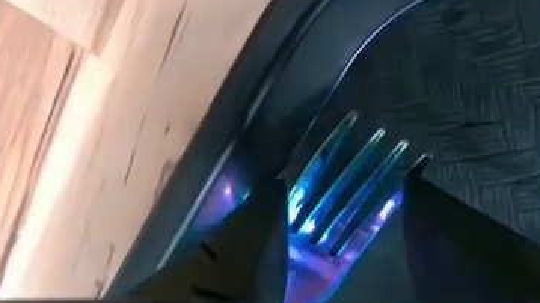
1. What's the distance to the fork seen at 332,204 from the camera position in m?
Estimated at 0.133 metres.
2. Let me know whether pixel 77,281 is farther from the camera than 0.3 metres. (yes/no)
no
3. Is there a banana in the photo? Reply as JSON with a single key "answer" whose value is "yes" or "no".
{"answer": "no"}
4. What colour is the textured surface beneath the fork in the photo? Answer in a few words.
Black or very dark grey
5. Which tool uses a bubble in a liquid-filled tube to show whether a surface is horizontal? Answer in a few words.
A spirit level
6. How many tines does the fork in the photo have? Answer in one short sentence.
The fork has four tines.
